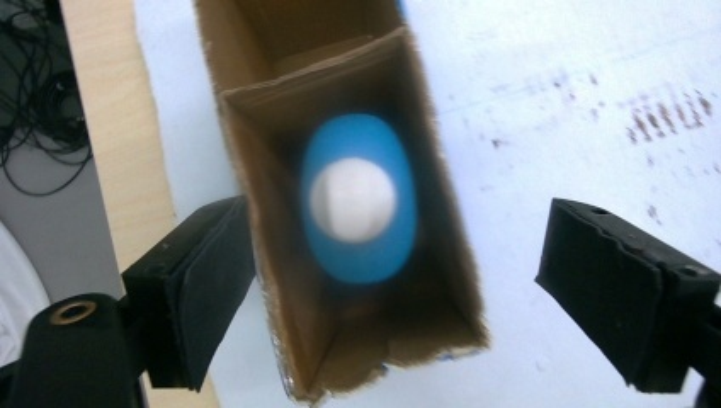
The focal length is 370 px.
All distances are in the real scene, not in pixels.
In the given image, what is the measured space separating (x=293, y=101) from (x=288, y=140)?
0.181 ft

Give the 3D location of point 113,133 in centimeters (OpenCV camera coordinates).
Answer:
(-25.4, -7.3, 37.6)

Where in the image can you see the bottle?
[357,199]

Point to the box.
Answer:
(442, 281)

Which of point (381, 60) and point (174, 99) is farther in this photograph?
point (174, 99)

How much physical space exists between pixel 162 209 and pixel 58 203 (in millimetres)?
973

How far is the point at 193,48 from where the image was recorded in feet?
1.178

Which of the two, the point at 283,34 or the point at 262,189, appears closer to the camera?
the point at 262,189

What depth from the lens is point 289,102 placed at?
0.654 feet

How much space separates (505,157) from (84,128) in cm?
115.3

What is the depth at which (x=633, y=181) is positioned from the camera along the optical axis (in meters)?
0.315

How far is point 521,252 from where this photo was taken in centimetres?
31.8

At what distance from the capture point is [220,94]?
0.571ft

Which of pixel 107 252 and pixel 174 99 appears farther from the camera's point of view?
pixel 107 252

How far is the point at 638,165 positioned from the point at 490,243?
0.144 meters

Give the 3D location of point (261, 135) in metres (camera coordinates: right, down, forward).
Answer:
(-0.058, -0.040, 0.215)

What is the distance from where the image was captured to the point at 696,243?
0.308 m

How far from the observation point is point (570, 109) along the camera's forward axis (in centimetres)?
32.3

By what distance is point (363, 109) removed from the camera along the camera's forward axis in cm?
23.7
